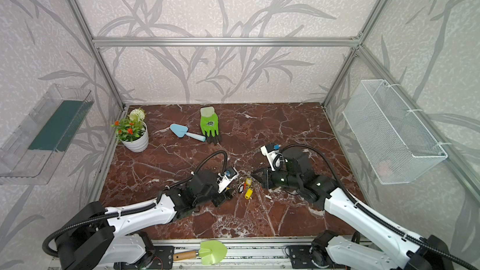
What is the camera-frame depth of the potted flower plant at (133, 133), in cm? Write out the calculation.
True size ≈ 13.9 cm
Opposite edges: (119, 140), (147, 126)
Size in the image = sqrt((147 - 119)^2 + (140 - 126)^2) = 31 px
Focal length ≈ 210 px
Distance = focal length * true size / size in the image = 210 * 13.9 / 31 = 94.2 cm
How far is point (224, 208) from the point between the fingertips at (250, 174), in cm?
19.8
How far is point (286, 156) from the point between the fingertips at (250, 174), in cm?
19.8
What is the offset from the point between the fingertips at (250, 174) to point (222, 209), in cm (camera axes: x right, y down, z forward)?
-10.3, 16.0, 7.7
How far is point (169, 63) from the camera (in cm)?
106.8
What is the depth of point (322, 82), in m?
1.166
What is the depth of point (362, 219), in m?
0.479
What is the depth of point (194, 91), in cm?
120.9
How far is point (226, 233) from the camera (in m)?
0.807
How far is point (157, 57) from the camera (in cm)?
104.3
